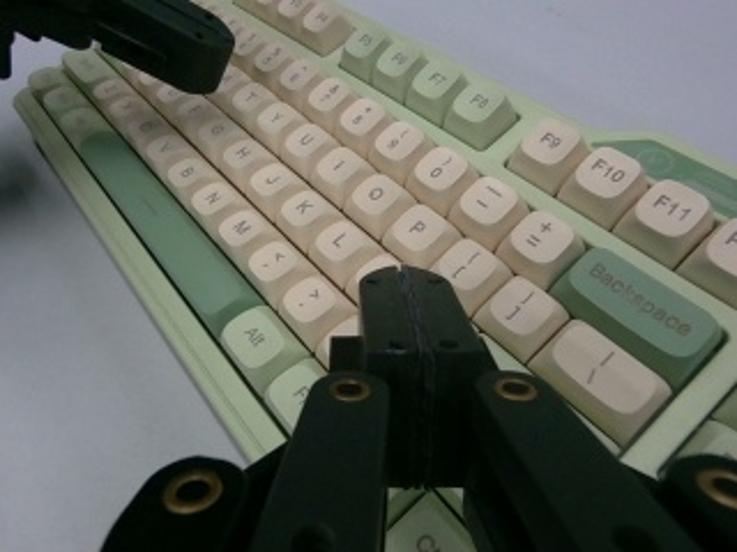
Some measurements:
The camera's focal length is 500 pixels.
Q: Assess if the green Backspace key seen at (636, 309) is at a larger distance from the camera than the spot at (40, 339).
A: No
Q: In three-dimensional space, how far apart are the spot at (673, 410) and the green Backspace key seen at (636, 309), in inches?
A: Approximately 0.9 inches
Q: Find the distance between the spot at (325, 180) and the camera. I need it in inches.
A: Approximately 6.5 inches
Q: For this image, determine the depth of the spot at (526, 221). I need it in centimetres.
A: Approximately 13.8 centimetres
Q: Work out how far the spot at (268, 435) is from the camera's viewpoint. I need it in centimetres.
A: Approximately 12.7 centimetres
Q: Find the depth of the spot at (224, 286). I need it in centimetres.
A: Approximately 15.0 centimetres
